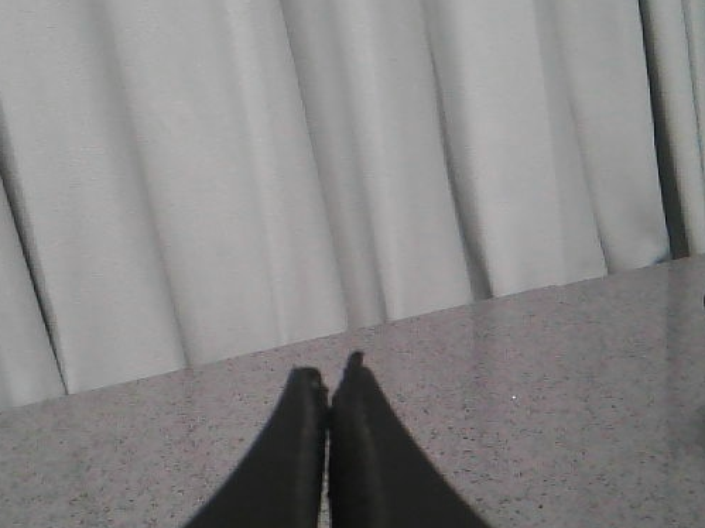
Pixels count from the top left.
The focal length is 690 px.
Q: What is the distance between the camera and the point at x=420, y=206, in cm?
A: 67
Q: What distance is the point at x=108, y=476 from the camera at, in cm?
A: 48
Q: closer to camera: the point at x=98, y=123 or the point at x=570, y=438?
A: point at x=570, y=438
